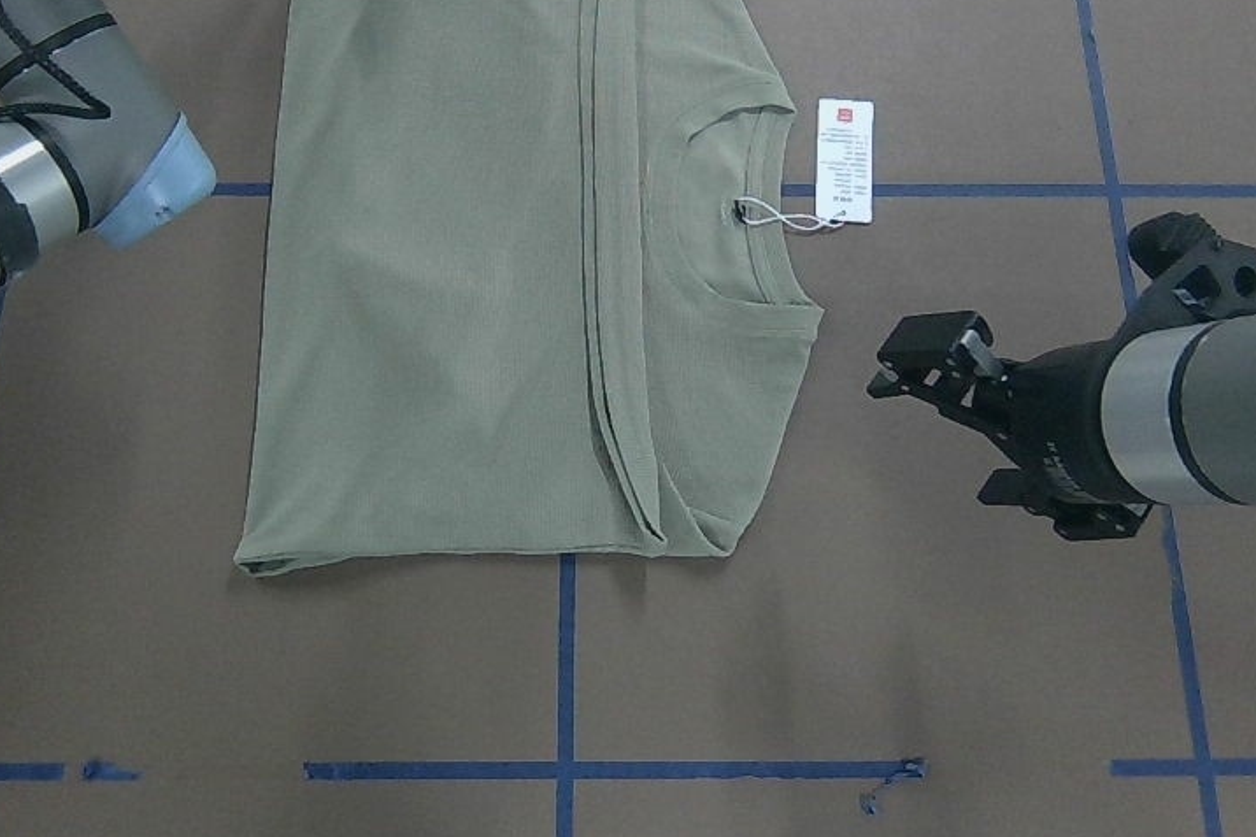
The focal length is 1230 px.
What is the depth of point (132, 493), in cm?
81.8
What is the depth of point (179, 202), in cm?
67.4
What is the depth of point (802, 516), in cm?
81.8
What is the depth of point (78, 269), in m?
0.867
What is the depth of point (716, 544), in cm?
79.5
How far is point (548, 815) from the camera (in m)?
0.750
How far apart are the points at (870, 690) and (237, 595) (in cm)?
41.1
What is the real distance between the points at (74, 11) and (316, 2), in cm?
30.9
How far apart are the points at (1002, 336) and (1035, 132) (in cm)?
17.1
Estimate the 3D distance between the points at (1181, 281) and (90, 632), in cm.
66.8
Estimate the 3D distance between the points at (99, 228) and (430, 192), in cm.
26.8
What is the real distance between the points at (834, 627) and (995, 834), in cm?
15.2
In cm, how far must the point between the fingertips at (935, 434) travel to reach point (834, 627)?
16.6
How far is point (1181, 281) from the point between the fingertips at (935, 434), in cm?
17.5
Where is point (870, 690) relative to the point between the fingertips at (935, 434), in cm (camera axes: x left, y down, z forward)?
1.8, 16.9, 8.4
